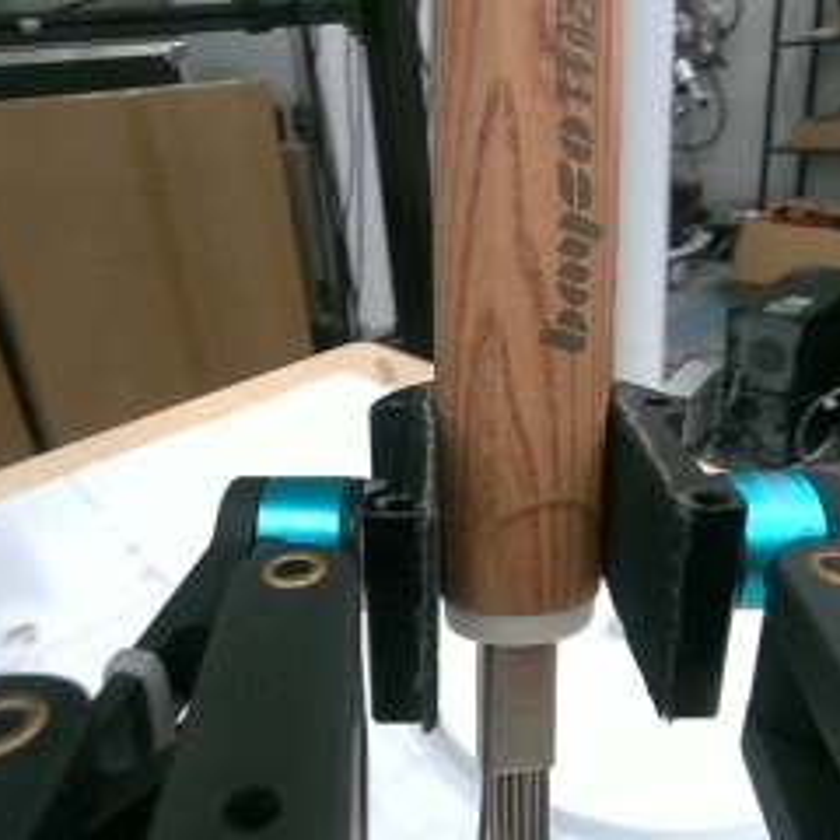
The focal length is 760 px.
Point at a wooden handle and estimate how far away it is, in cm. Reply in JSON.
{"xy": [526, 50], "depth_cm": 8.5}
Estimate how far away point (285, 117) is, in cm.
214.3
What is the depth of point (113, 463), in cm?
60.2
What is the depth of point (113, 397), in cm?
189.1
